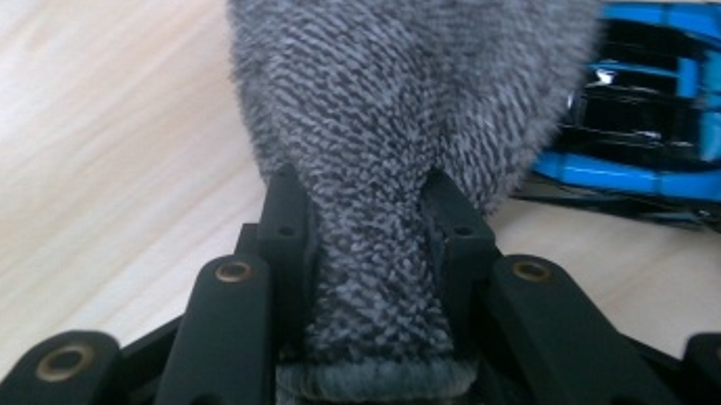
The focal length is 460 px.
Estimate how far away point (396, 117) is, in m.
0.086
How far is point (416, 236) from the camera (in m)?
0.079
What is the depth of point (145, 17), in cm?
20.4
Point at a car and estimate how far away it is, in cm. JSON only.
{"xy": [648, 157], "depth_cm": 12.5}
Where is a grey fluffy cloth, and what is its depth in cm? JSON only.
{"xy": [414, 26], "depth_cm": 9.1}
